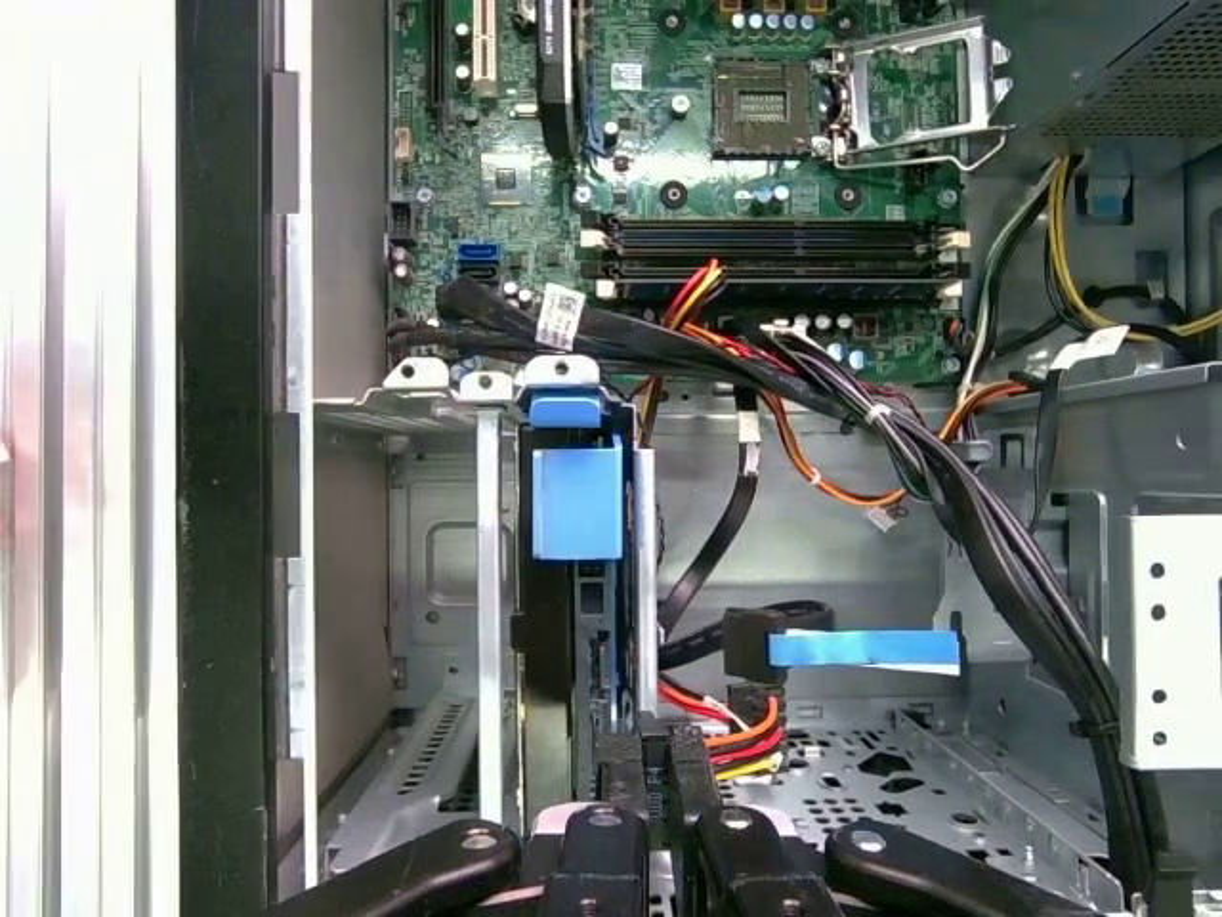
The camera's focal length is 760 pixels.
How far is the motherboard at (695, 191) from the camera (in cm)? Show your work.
Actual span ≈ 24.2 cm
Endpoints: (390, 191), (959, 191)
Span in pixels = 959 - 390 = 569 px
Distance from the camera = focal length · actual span / span in pixels = 760 · 24.2 / 569 = 32.3 cm
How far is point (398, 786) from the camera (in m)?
0.229
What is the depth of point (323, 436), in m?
0.240
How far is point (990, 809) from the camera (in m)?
0.243
